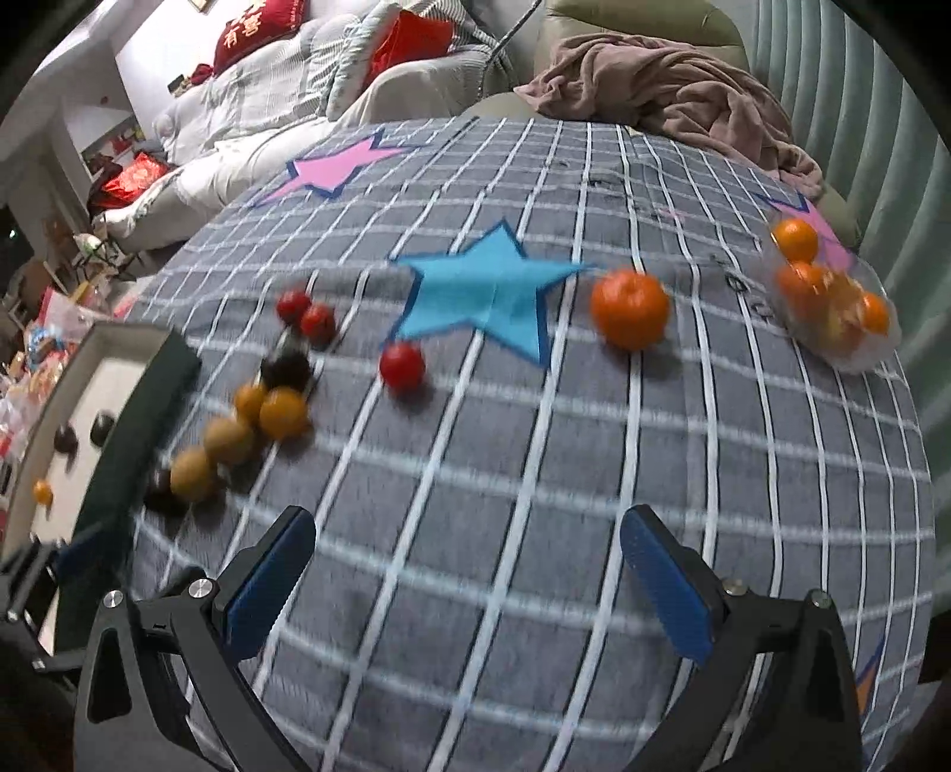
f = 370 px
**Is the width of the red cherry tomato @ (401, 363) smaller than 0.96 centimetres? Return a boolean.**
false

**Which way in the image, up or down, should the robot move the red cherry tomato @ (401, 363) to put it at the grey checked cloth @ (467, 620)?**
down

